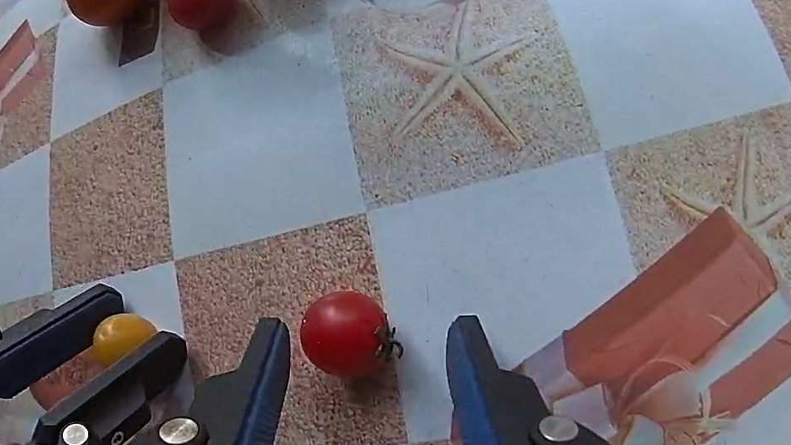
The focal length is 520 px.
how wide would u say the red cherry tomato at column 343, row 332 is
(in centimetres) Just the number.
2.2
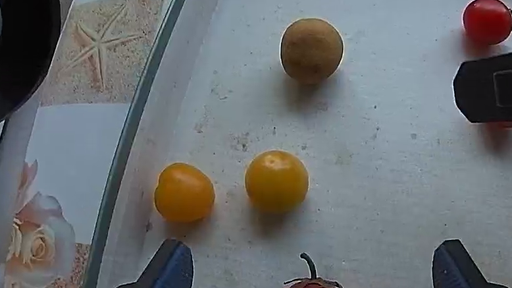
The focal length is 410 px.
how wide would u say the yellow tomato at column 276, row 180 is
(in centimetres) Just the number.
2.1
